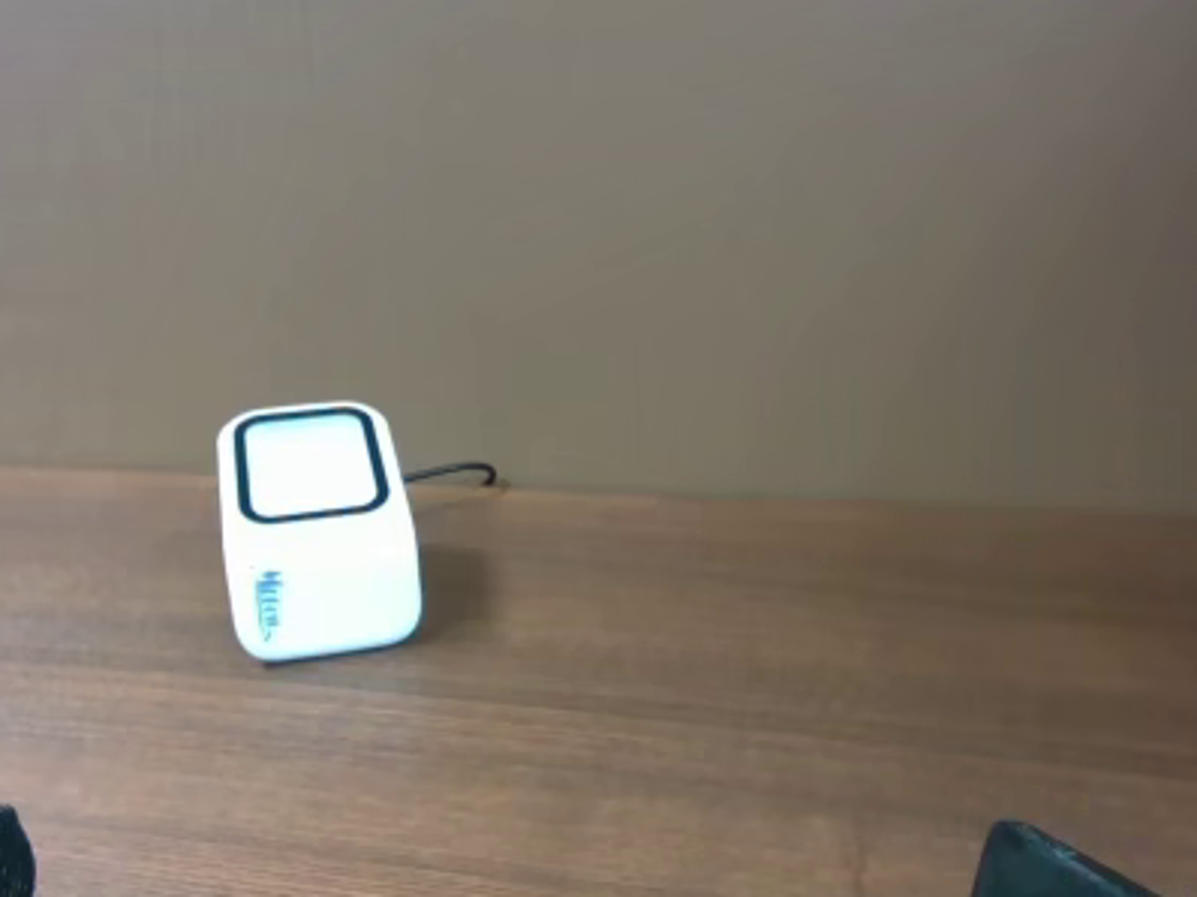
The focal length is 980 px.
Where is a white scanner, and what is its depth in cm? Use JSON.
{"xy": [320, 540], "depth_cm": 46.2}
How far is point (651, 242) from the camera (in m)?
0.574
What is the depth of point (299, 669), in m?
0.472
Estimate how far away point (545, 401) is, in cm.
62.9
